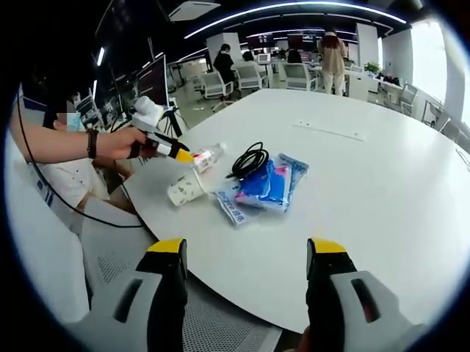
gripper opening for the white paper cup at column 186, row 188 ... 0.056 meters.
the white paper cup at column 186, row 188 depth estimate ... 0.322 meters.
